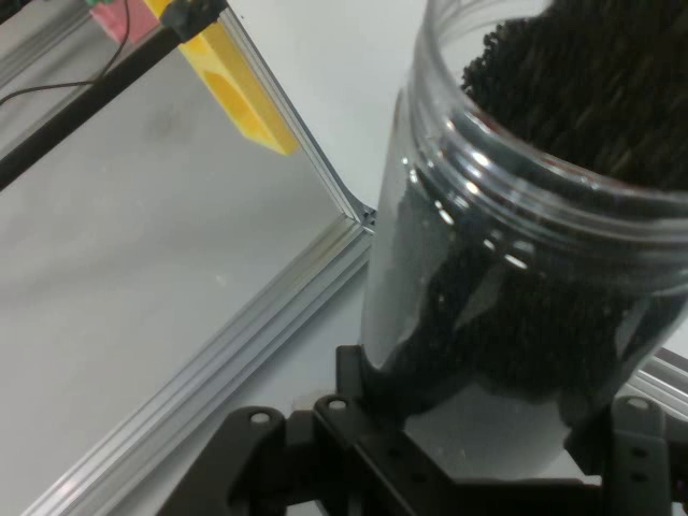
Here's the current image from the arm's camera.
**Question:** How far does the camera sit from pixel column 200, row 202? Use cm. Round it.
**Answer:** 123

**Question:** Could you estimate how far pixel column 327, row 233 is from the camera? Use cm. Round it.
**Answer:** 97

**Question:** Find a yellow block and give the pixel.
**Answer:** column 242, row 91

